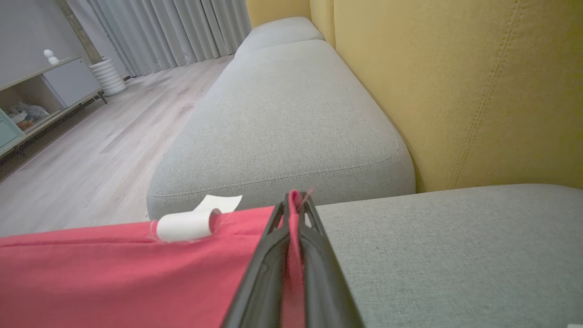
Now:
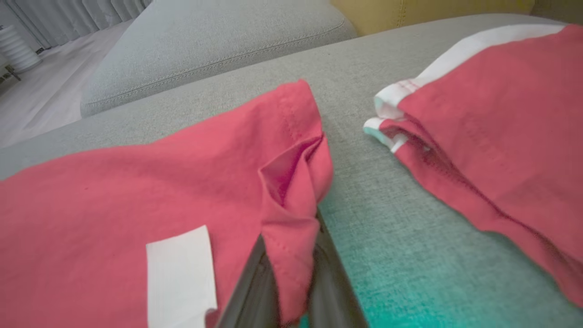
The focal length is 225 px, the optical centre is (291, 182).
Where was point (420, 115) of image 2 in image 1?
out of view
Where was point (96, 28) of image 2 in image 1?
[176, 65]
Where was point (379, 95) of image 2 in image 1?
out of view
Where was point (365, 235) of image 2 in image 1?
out of view
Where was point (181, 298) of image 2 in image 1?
out of view
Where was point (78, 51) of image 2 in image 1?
[157, 84]
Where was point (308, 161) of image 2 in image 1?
out of view
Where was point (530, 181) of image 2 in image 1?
out of view
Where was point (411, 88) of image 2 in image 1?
out of view
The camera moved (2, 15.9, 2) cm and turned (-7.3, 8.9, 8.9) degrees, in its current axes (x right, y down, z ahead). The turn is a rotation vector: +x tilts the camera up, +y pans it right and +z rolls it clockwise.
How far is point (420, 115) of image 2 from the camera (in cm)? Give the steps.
In image 1: out of view, so can't triangulate
Depth by eye ≈ 9.9 cm
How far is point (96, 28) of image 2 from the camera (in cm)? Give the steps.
In image 1: (176, 65)
Lens distortion: too large to triangulate
Depth by eye ≈ 258.6 cm
